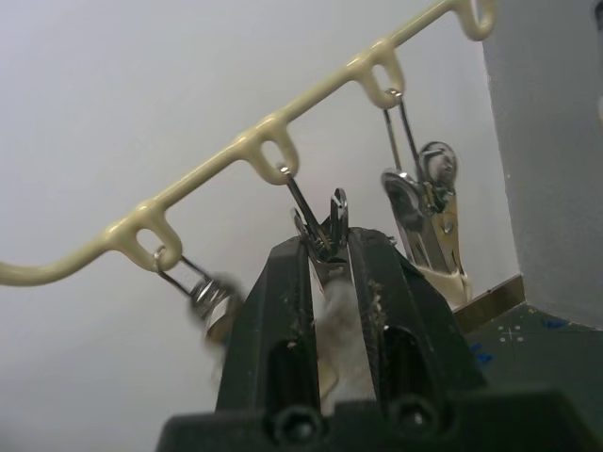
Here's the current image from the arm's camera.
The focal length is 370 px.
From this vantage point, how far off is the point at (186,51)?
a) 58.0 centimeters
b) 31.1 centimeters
a)
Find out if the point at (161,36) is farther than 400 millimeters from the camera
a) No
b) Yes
b)
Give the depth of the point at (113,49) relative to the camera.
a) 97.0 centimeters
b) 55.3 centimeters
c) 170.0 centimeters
b)
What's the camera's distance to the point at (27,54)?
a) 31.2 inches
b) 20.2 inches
b)
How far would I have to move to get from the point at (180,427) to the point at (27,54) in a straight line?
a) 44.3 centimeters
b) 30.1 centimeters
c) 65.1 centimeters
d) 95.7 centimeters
c)
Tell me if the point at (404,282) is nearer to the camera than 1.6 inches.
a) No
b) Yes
a)
